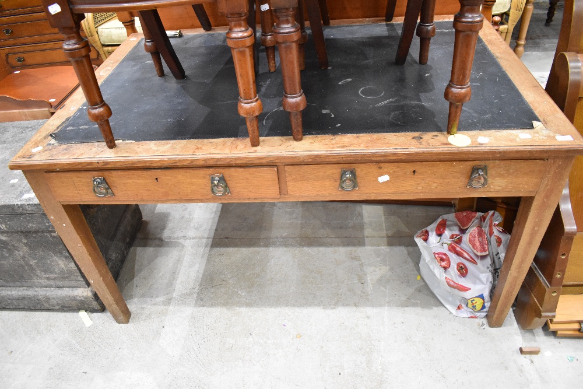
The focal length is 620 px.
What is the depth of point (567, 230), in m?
1.777
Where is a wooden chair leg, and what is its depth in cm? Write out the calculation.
Pixel: (290, 66)
Opposite edges: (284, 8), (298, 140)
Apparent size = sqrt((298 - 284)^2 + (140 - 8)^2) = 133 px
Real size ≈ 32.2 cm
Distance = focal length * real size / apparent size = 620 * 32.2 / 133 = 150.1 cm
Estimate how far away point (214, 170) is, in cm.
168.5
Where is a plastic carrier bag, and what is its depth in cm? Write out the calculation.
Pixel: (463, 259)
Opposite edges: (460, 316), (466, 210)
Apparent size = sqrt((466 - 460)^2 + (316 - 210)^2) = 106 px
Real size ≈ 34.8 cm
Distance = focal length * real size / apparent size = 620 * 34.8 / 106 = 203.5 cm
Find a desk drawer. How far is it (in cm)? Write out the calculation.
Pixel: (415, 179)
Opposite edges: (287, 181), (541, 178)
Apparent size = sqrt((541 - 287)^2 + (181 - 178)^2) = 254 px
Real size ≈ 67.7 cm
Distance = focal length * real size / apparent size = 620 * 67.7 / 254 = 165.3 cm
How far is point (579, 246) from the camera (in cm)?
187.6
